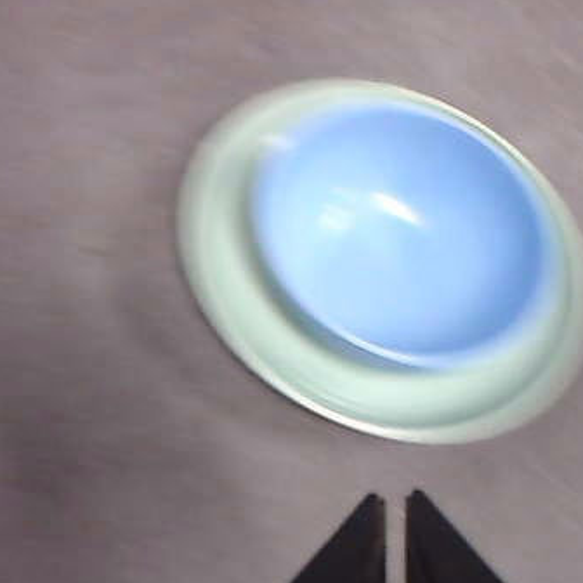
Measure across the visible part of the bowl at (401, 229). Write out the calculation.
True size ≈ 15.0 cm
Edge pixels: (255, 181), (548, 284)
Size in pixels = √((548 - 255)² + (284 - 181)²) = 311 px
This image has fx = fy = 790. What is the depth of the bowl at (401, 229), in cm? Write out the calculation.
Depth = focal length × true size / size in pixels = 790 × 15.0 / 311 = 38.1 cm
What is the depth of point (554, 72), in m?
0.51
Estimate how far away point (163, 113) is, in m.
0.42
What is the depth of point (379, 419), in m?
0.36
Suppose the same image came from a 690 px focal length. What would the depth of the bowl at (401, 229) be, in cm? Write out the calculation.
Depth = focal length × true size / size in pixels = 690 × 15.0 / 311 = 33.3 cm
